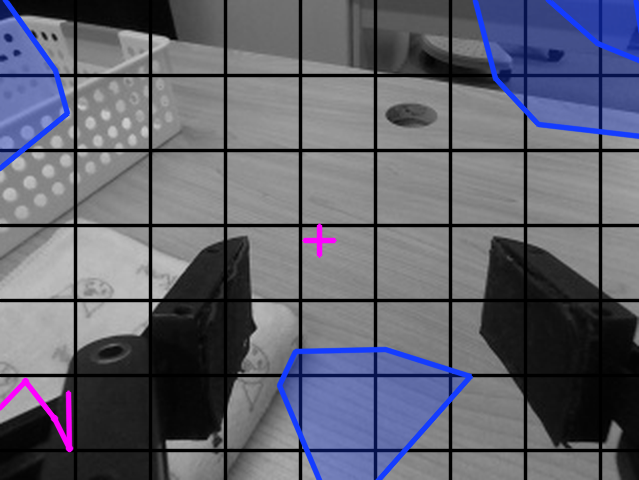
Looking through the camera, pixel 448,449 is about 19.3cm away.
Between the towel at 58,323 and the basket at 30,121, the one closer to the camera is the towel.
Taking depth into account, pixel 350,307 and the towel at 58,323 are 15.4cm apart.
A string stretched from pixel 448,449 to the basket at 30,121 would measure 31.4cm.
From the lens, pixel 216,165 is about 37.3cm away.
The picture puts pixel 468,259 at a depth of 27.7cm.
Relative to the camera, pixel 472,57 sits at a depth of 171.5cm.
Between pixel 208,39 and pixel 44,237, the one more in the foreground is pixel 44,237.
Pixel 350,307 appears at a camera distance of 25.5cm.
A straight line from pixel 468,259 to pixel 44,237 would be 29.8cm long.
